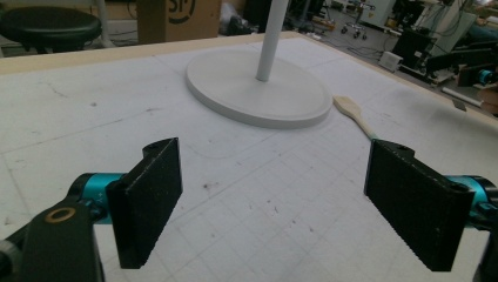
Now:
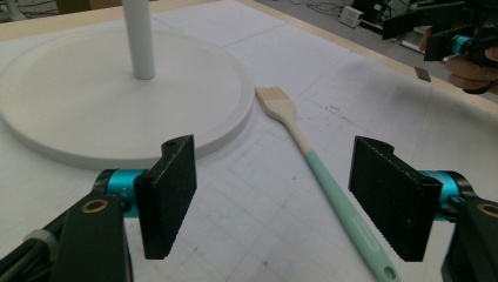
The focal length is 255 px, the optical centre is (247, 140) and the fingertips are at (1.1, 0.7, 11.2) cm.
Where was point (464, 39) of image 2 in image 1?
[487, 72]
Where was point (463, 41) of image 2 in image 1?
[486, 73]
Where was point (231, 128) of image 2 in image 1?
[322, 114]
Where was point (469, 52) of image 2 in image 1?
[491, 81]
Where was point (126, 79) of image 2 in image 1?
[250, 80]
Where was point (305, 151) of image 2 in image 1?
[369, 134]
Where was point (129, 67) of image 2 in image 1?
[254, 72]
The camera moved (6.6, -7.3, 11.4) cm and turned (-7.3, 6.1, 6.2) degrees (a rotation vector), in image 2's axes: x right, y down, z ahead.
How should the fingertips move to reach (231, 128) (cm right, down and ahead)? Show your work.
In image 1: (322, 114)
Lens distortion: small
Corrected for the turn = (322, 114) rotated by (7.3, -6.1, -6.2) degrees = (290, 75)
Parallax in x = 290 - 231 = 59 px
Pixels from centre = 290 - 247 = 43 px
Depth = (focal length · move right - pixels from centre · move ahead) / parallax = (255 · 6.6 - 43 · 11.4) / 59 = (1683 - 490.2) / 59 = 1192.8 / 59 = 20.2 cm
Right of the camera = (x - centre x) · depth / focal length = (231 - 247) · 20.2 / 255 = -1.3 cm
Down from the camera = (y - centre y) · depth / focal length = (128 - 140) · 20.2 / 255 = -1.0 cm
Offset = (right, down, depth) - fingertips = (-1.3, -1.0, 20.2) - (1.1, 0.7, 11.2) = (-2.4, -1.7, 9.0) cm
Between the fingers? no
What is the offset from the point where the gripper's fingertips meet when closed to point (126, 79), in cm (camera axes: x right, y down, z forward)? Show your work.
In image 1: (250, 80)
Lens distortion: small
Corrected for the turn = (250, 80) rotated by (7.3, -6.1, -6.2) degrees = (214, 46)
Parallax in x = 214 - 126 = 88 px
Pixels from centre = 214 - 247 = -33 px
Depth = (focal length · move right - pixels from centre · move ahead) / parallax = (255 · 6.6 - (-33) · 11.4) / 88 = (1683 - (-376.2)) / 88 = 2059.2 / 88 = 23.4 cm
Right of the camera = (x - centre x) · depth / focal length = (126 - 247) · 23.4 / 255 = -11.1 cm
Down from the camera = (y - centre y) · depth / focal length = (79 - 140) · 23.4 / 255 = -5.6 cm
Offset = (right, down, depth) - fingertips = (-11.1, -5.6, 23.4) - (1.1, 0.7, 11.2) = (-12.2, -6.3, 12.2) cm
Between the fingers? no
